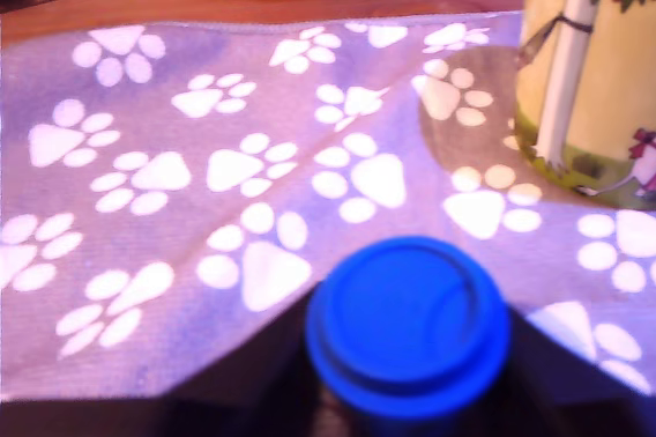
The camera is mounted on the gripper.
- distant one of the coffee capsule, the cup: cup
- width across the coffee capsule (millimeters): 34
- d(the coffee capsule at pixel (407, 331), the cup at pixel (636, 47)) (millimeters): 89
